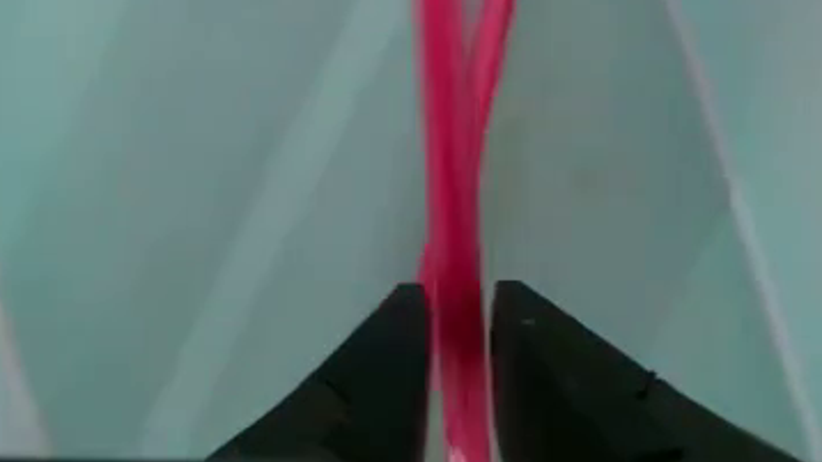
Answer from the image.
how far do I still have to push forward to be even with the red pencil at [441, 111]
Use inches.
2.6 in in the pointing direction.
